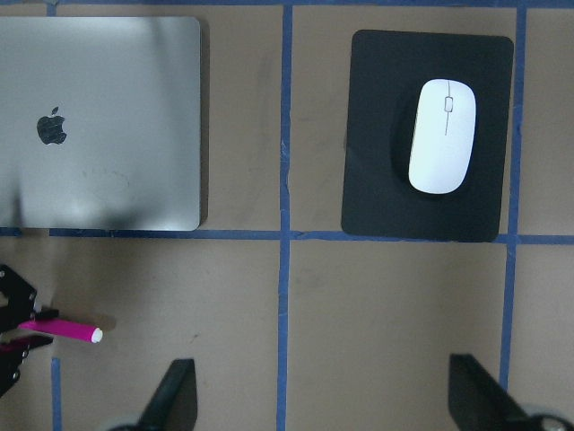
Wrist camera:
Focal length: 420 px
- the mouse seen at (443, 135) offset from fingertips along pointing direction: 260mm
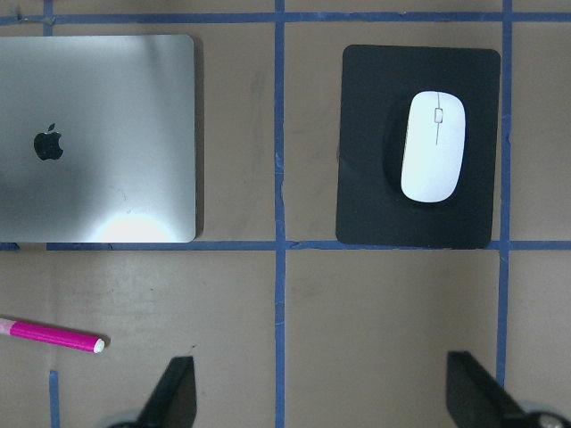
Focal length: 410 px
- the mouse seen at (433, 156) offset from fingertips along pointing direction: 265mm
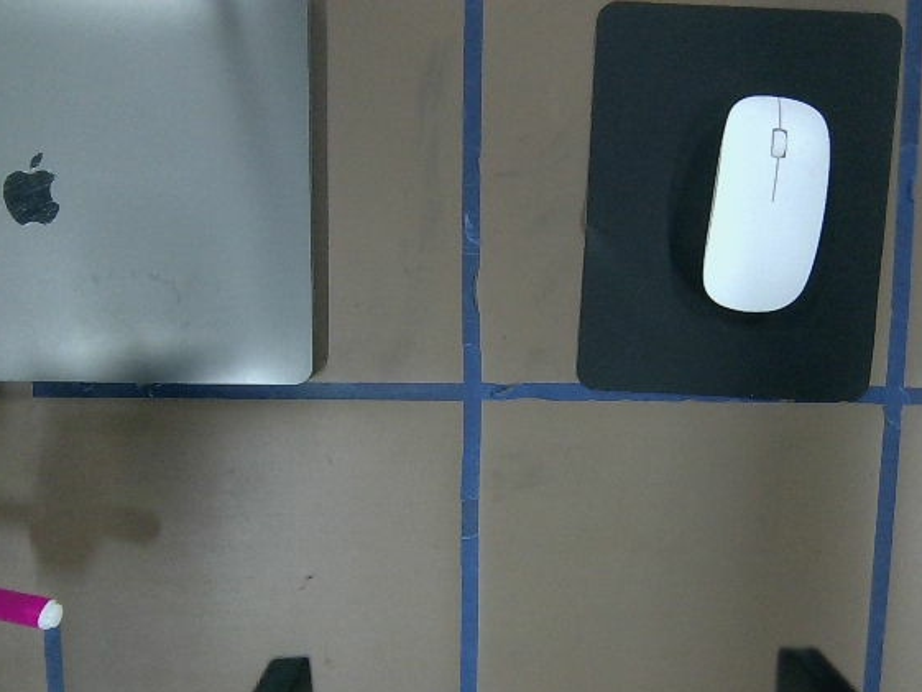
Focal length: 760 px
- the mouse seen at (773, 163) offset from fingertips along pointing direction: 252mm
